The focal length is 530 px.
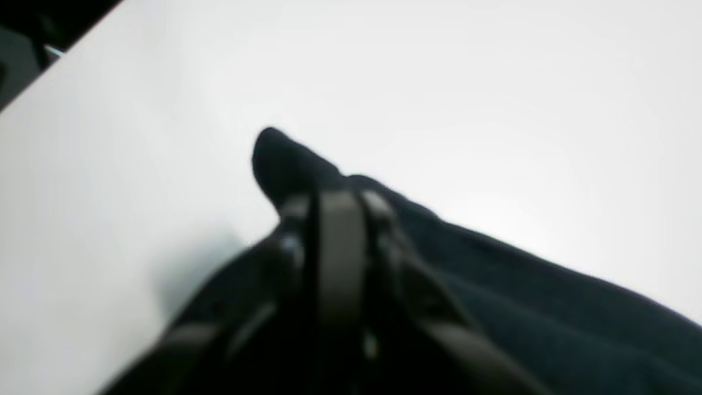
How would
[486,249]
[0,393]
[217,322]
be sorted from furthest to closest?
[486,249] > [0,393] > [217,322]

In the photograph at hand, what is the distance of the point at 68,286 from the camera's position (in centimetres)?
16.8

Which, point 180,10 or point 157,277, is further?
point 180,10

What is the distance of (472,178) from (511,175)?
16mm

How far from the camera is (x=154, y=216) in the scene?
185mm

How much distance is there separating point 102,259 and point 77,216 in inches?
0.78

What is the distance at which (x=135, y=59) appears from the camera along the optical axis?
0.720 feet

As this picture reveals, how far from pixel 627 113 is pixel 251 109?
158 millimetres

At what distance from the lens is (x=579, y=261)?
0.194m

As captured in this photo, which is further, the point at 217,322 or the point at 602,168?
the point at 602,168

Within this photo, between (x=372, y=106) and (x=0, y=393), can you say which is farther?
(x=372, y=106)

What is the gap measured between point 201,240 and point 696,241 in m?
0.184

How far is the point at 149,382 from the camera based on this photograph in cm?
6.7

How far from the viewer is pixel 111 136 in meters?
0.200

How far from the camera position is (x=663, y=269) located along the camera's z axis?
19.5 centimetres

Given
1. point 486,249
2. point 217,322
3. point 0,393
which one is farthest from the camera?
point 486,249

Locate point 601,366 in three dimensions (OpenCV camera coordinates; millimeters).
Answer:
(79, 53, 164)

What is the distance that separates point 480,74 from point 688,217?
0.329 ft

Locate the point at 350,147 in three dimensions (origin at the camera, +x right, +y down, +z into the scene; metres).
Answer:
(-0.001, -0.019, 0.210)

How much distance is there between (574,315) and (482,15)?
0.478ft

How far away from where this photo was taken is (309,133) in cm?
21.1

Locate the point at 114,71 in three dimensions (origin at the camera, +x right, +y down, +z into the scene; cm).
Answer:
(-9.6, -5.1, 21.5)

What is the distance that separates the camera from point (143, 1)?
0.236 m
